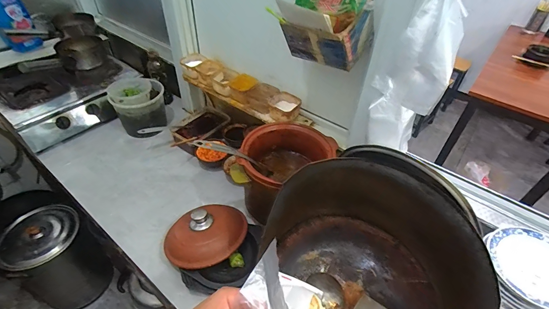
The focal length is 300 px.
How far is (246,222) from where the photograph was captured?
0.763m

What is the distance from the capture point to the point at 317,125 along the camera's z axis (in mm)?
834

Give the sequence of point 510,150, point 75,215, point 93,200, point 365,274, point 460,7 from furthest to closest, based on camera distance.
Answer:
point 510,150 > point 75,215 > point 93,200 > point 365,274 > point 460,7

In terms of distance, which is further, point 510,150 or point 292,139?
point 510,150

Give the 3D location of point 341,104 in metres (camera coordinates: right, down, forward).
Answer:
(0.179, -0.132, 0.787)

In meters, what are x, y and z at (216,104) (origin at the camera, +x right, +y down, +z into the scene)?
(-0.219, -0.187, 1.116)

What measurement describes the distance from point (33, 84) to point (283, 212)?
95.6 cm

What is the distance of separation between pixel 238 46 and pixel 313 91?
1.391 ft

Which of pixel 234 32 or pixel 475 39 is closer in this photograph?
pixel 234 32

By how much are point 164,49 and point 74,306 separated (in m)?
1.121

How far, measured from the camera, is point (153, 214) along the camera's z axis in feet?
2.720

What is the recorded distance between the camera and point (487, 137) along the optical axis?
195.8 centimetres

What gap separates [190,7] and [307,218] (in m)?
0.661

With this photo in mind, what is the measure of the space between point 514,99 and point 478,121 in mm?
705

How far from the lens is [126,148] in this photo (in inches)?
40.74

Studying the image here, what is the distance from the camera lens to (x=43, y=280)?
1117 millimetres

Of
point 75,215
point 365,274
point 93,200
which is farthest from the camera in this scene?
point 75,215

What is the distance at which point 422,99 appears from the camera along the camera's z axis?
0.505 meters

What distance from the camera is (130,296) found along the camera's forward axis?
1.174m

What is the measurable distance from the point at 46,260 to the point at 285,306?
3.353 feet

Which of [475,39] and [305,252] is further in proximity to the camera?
[475,39]

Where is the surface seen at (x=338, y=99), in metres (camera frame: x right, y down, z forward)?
(0.169, -0.145, 0.787)

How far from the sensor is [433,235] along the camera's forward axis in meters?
0.614
